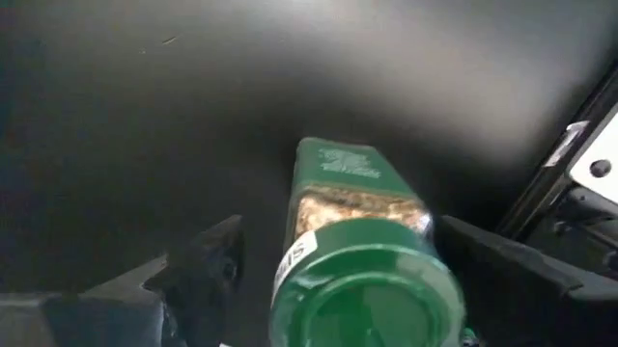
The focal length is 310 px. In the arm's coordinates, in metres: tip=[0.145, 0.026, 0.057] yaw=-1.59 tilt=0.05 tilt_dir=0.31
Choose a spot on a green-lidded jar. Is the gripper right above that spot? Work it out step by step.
Green-lidded jar: at (362, 280)
Spot straight below the gripper: (344, 228)
Gap right in the image ≈ 0.002 m
Gap up in the image ≈ 0.007 m, after correcting for the viewing angle (in raw pixels, the point is below the landing spot)
Image right, in the arm's axes = (cos(yaw), sin(yaw)) = (cos(-1.59), sin(-1.59)) = (-0.019, -1.000)
Image up, in the arm's axes = (-sin(yaw), cos(yaw)) = (1.000, -0.019)
Move = gap right · image right + gap up · image up = 0.002 · (-0.019, -1.000) + 0.007 · (1.000, -0.019) = (0.007, -0.002) m
New position = tip + move = (0.145, 0.026) + (0.007, -0.002) = (0.152, 0.024) m
Length of the move = √(0.007² + (-0.002)²) = 0.007 m
Lined up (within 0.02 m)? 0.007 < 0.02, so yes
